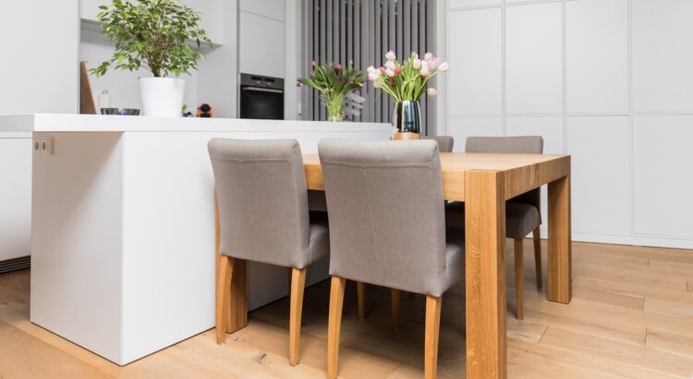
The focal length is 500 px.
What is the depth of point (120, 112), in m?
1.985
